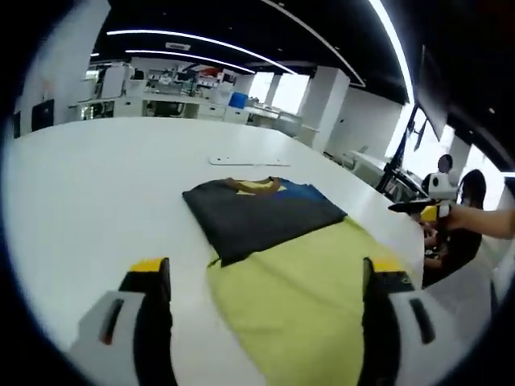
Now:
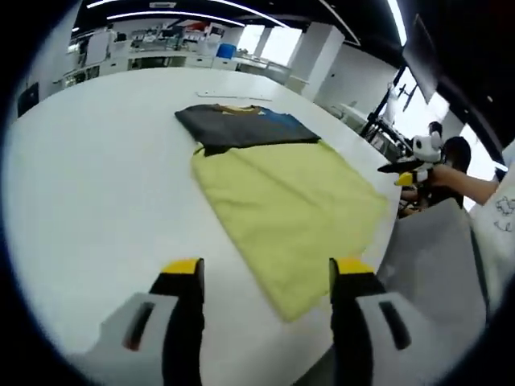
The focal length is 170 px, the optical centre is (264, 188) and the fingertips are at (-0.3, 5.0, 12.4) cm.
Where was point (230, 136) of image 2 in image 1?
[249, 234]
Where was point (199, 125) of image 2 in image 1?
[212, 218]
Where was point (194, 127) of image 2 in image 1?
[206, 222]
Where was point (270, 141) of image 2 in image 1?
[294, 233]
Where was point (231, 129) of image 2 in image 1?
[249, 223]
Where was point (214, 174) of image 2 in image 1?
[234, 296]
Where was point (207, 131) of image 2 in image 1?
[221, 229]
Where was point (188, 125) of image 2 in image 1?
[199, 215]
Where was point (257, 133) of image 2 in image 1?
[278, 223]
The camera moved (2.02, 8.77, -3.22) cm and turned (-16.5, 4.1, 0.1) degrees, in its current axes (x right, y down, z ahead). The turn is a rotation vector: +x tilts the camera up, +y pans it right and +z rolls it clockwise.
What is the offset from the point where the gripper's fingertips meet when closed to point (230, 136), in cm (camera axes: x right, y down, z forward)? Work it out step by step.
In image 1: (249, 234)
Lens distortion: too large to triangulate
Depth ~ 28.7 cm
Right of the camera ~ -6.1 cm
Down from the camera ~ -9.3 cm
From the fingertips = (right, down, depth) - fingertips = (-6.1, -9.3, 28.7) - (-0.3, 5.0, 12.4) = (-5.8, -14.3, 16.3) cm
Between the fingers? no
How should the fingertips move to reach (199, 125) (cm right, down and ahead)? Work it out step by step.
In image 1: (212, 218)
Lens distortion: too large to triangulate
Depth ~ 27.3 cm
Right of the camera ~ -11.8 cm
Down from the camera ~ -11.4 cm
From the fingertips = (right, down, depth) - fingertips = (-11.8, -11.4, 27.3) - (-0.3, 5.0, 12.4) = (-11.5, -16.4, 14.9) cm
Between the fingers? no
